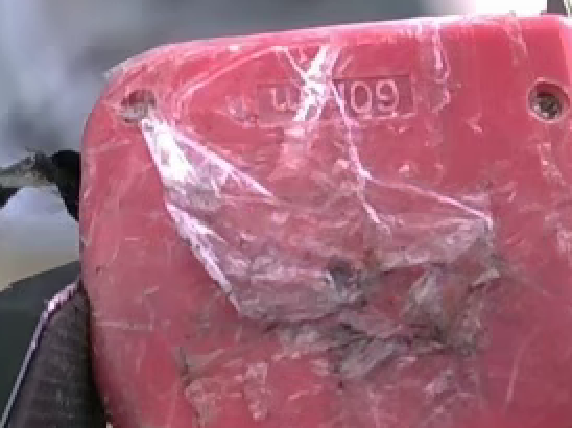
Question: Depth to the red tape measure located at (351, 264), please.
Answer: 3.4 inches

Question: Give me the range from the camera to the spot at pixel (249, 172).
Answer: 3.5 inches

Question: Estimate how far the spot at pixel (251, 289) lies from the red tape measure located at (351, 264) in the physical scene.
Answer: 0.4 inches

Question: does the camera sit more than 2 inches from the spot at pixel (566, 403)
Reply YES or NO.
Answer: YES

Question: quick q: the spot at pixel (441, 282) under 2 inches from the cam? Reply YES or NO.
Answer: NO

